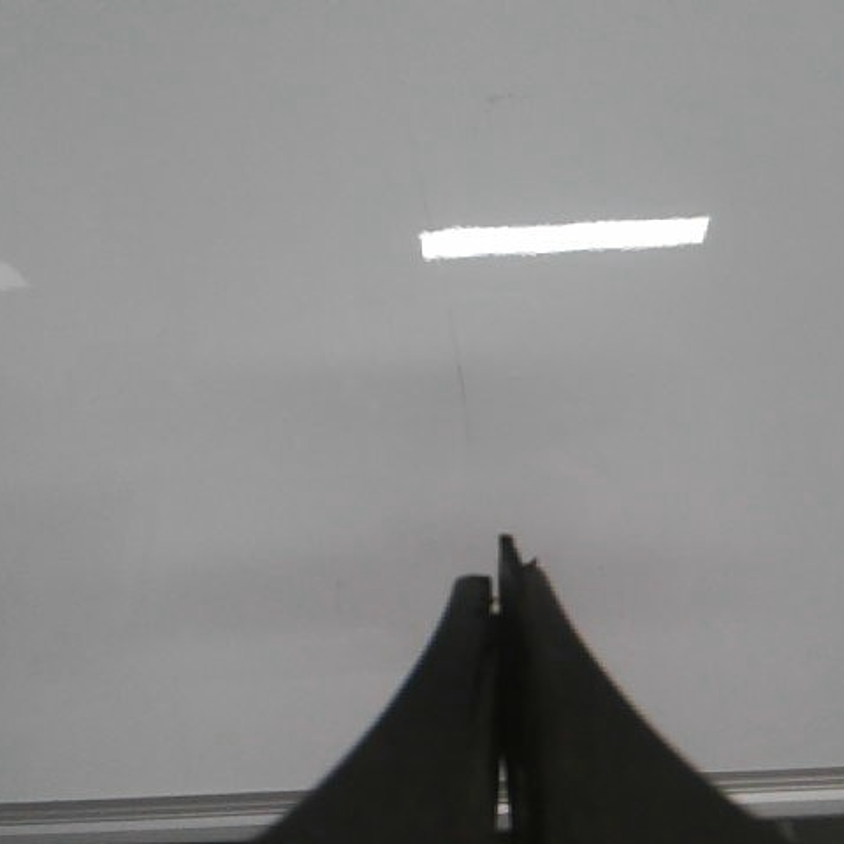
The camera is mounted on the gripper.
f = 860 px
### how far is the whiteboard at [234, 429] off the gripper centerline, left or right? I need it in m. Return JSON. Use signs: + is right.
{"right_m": -0.094}

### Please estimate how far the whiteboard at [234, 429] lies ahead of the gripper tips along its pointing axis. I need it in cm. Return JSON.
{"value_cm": 18.3}

